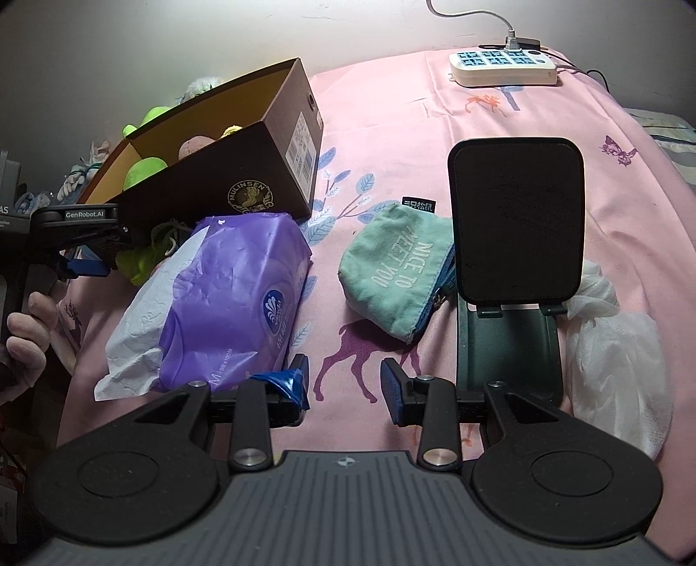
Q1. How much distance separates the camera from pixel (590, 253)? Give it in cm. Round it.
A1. That's 20 cm.

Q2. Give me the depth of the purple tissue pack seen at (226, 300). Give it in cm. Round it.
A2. It's roughly 19 cm from the lens.

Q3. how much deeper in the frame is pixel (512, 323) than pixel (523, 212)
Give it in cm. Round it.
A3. About 6 cm further away.

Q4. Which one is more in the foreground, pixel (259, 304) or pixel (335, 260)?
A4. The nearer one is pixel (259, 304).

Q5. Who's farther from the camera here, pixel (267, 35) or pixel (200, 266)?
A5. My answer is pixel (267, 35).

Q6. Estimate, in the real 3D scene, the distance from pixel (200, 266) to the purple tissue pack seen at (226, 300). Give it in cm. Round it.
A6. Roughly 4 cm.

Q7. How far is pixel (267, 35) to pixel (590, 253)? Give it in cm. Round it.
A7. It's about 65 cm.

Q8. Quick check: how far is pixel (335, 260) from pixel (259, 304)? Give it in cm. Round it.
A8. They're about 9 cm apart.

